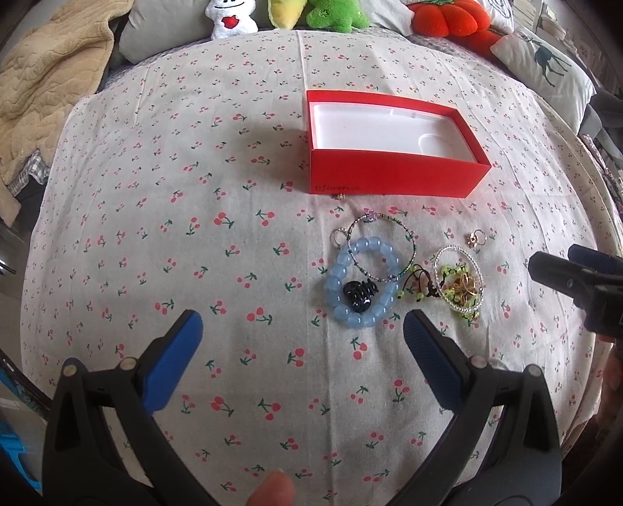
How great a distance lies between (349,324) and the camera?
0.17 m

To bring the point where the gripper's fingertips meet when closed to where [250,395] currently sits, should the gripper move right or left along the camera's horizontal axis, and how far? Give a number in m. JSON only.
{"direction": "left", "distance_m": 0.035}

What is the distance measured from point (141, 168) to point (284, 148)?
0.18 metres

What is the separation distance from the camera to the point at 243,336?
0.16 metres

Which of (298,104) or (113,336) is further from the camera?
(298,104)

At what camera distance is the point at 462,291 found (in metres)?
0.17

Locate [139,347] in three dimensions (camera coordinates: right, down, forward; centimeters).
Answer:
(-13.5, 8.6, 15.4)

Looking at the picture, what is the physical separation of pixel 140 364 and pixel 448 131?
1.032ft

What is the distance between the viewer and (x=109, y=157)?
0.871 feet

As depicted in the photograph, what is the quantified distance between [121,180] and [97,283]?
13.5 centimetres

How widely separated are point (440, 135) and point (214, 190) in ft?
0.80

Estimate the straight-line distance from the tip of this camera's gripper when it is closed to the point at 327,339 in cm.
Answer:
4.9

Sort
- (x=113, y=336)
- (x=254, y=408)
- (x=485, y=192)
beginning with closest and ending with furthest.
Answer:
(x=254, y=408) → (x=113, y=336) → (x=485, y=192)

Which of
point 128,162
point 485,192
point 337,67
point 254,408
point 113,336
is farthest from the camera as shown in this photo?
point 337,67

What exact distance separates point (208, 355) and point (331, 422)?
101mm

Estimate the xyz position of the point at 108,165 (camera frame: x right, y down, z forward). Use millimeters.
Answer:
(-284, -118, 254)

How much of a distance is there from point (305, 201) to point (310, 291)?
0.269 feet

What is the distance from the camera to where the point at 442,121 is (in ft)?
0.70

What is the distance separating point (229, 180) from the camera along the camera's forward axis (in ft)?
0.72

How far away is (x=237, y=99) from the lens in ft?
0.92

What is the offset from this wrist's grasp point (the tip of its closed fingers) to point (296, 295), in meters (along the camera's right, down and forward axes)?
(-0.003, 0.003, 0.045)

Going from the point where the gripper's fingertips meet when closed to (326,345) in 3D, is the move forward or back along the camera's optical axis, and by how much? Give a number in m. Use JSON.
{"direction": "forward", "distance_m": 0.029}

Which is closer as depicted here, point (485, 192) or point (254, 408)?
point (254, 408)

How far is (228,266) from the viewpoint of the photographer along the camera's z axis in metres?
0.18

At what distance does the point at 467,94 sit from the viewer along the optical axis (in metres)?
0.30

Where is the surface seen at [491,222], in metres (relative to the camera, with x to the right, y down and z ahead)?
(0.205, -0.024, 0.197)
